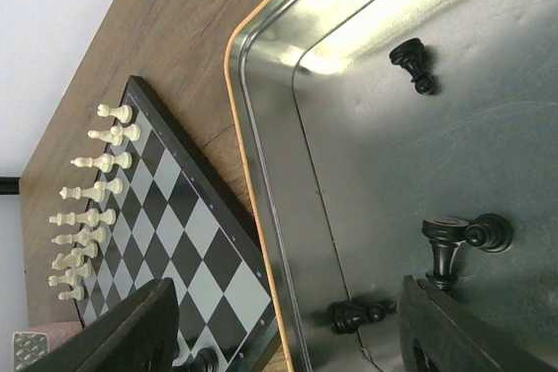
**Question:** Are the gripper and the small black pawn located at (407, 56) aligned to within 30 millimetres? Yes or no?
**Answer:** No.

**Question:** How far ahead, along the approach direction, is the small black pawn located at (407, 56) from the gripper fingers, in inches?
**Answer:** 4.3 inches.

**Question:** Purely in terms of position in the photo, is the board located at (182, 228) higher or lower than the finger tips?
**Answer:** Higher.

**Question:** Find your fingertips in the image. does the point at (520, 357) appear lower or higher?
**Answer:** Lower.

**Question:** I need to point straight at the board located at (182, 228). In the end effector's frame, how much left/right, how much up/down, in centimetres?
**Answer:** 8.0 centimetres left, 9.9 centimetres down.

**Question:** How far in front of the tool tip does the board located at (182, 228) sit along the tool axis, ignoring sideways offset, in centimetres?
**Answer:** 17.5 centimetres.

